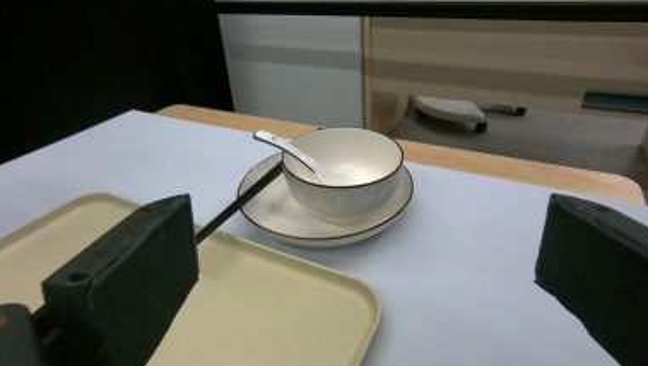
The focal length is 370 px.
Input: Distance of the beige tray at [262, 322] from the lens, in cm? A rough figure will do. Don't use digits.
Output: twenty-eight centimetres
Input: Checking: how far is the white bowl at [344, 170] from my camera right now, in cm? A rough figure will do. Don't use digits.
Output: thirty-nine centimetres
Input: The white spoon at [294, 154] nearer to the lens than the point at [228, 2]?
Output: yes
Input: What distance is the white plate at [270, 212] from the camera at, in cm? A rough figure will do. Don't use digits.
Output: thirty-nine centimetres
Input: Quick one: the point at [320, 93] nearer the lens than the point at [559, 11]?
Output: no
